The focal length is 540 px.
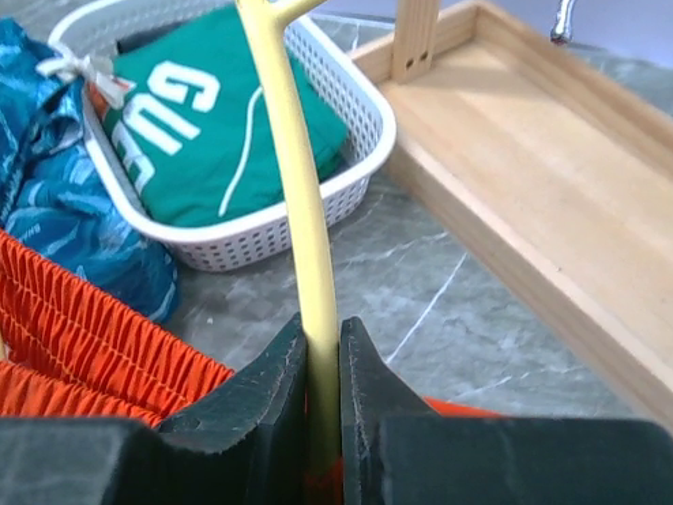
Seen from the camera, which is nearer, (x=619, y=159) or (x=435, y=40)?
(x=619, y=159)

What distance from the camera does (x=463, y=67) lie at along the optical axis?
0.63 metres

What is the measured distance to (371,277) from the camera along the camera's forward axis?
470mm

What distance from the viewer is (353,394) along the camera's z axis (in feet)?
0.29

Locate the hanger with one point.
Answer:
(277, 104)

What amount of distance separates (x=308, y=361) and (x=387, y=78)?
54.3cm

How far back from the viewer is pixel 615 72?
630mm

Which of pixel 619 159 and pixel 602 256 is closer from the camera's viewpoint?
pixel 602 256

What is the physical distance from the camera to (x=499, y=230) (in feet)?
1.41

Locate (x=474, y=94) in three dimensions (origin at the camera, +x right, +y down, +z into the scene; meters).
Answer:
(0.155, -0.177, 0.599)

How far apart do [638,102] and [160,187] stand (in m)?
0.47

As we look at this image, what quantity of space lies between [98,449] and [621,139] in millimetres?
614

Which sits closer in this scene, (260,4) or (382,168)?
(260,4)

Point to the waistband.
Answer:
(48, 328)

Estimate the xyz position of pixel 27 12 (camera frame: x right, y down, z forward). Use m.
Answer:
(-0.410, -0.319, 0.717)

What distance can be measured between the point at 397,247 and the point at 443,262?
0.04 metres

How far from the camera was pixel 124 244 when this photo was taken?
0.39 m

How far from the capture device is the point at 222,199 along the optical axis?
45.7 centimetres

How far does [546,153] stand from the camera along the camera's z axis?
1.793 ft
